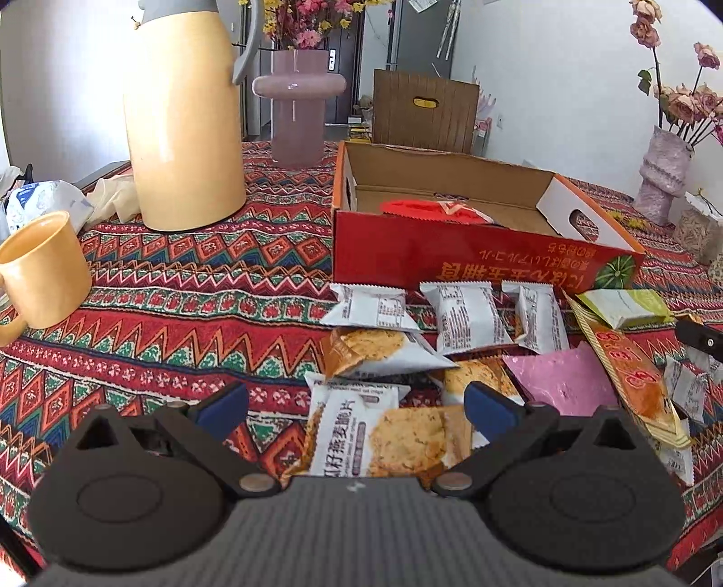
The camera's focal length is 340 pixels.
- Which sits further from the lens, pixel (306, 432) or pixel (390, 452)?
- I think pixel (306, 432).
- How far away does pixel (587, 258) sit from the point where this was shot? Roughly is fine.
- I'd estimate 26 cm.
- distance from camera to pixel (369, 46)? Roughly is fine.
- 357 cm or so.
